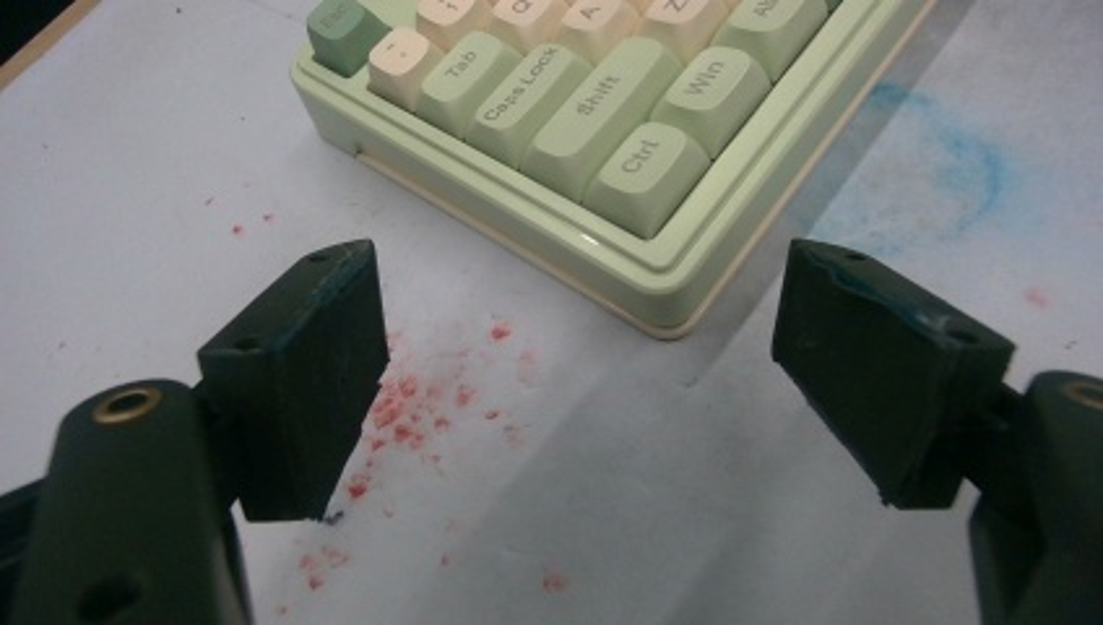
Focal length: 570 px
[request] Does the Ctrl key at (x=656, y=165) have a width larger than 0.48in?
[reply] Yes
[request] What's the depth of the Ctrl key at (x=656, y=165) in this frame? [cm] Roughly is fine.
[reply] 11cm
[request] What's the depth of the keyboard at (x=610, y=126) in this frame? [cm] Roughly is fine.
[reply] 12cm
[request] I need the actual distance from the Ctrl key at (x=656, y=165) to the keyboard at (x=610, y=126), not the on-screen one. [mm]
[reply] 16mm
